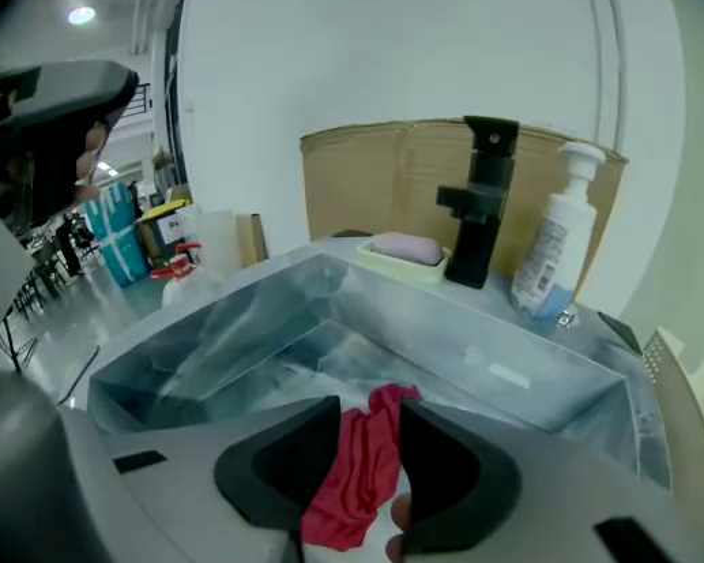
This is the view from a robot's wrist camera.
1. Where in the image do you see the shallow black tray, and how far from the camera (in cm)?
not visible
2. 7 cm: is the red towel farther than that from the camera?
yes
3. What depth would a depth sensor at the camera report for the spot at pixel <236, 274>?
27.2 cm
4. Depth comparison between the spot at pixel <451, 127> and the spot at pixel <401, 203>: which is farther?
the spot at pixel <401, 203>
